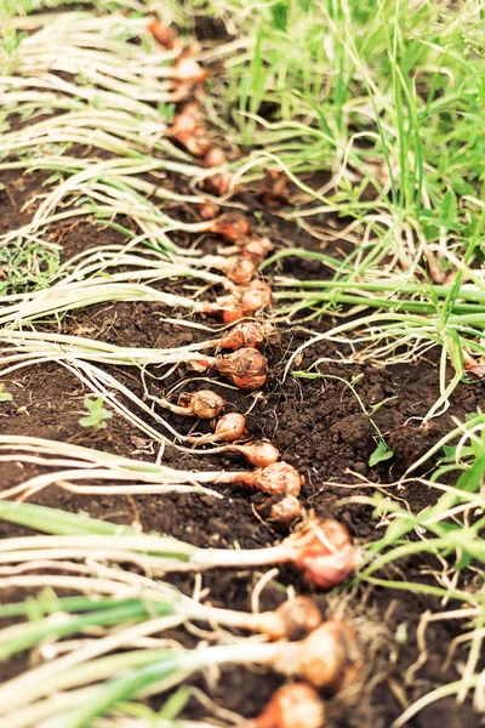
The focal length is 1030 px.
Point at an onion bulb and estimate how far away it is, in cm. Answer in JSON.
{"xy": [266, 479], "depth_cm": 89.9}
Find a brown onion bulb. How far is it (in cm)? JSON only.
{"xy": [324, 552], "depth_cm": 80.2}
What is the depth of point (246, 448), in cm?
94.0
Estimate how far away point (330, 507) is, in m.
0.89
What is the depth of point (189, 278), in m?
1.13
